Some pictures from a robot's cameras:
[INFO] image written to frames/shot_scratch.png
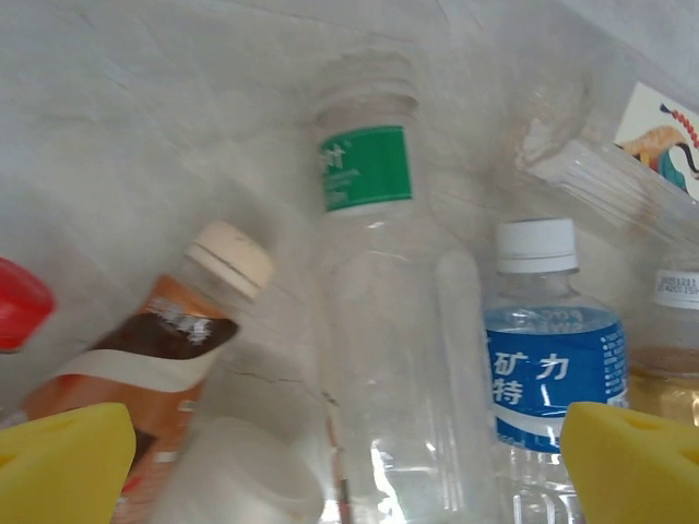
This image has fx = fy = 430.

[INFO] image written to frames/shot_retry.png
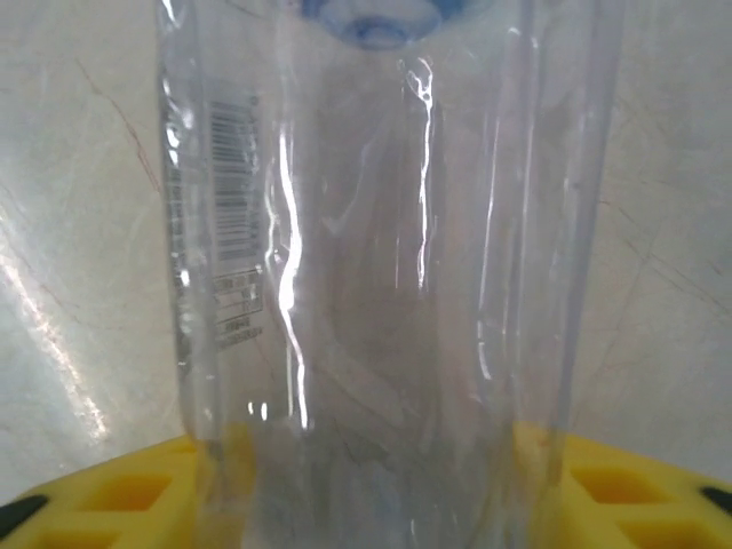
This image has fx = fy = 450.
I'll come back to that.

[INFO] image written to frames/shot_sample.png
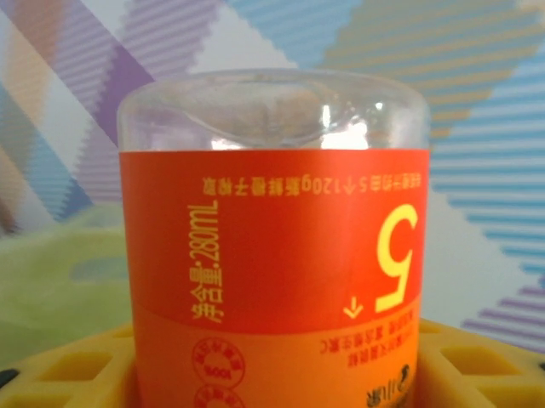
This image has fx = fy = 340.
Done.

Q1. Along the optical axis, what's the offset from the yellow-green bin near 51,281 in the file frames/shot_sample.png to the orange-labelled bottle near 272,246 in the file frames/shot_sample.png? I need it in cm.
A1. -14.9 cm

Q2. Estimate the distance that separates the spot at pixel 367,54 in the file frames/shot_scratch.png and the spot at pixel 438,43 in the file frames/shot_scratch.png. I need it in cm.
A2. 3.5 cm

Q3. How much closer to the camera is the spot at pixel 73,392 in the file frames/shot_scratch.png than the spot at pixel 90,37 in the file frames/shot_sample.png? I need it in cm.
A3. 18.1 cm

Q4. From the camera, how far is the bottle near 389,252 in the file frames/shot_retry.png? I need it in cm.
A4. 9.1 cm

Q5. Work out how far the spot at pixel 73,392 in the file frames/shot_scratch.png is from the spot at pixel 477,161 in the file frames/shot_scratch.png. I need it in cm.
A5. 19.1 cm

